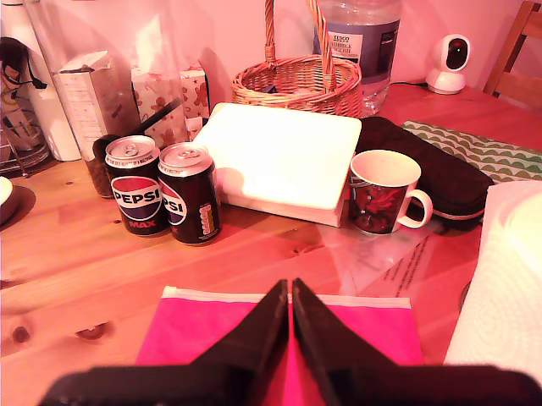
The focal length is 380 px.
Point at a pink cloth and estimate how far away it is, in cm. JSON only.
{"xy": [187, 326], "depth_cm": 36.5}
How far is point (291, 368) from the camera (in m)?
0.33
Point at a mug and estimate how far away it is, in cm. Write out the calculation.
Position in the image: (384, 177)
Endpoints: (390, 150), (390, 232)
Apparent size = 232 − 150 = 82 px
True size ≈ 9.9 cm
Distance from the camera = focal length × true size ÷ apparent size = 380 × 9.9 ÷ 82 = 45.9 cm
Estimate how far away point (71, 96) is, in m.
0.53
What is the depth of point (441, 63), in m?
0.82
